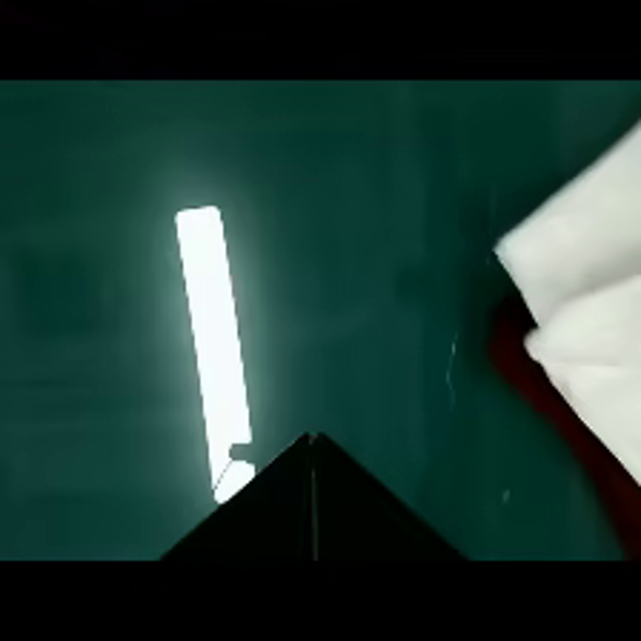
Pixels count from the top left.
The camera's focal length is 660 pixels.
Guess how far the surface at [310, 473] is from the lens.
The surface at [310, 473] sits about 143mm away.
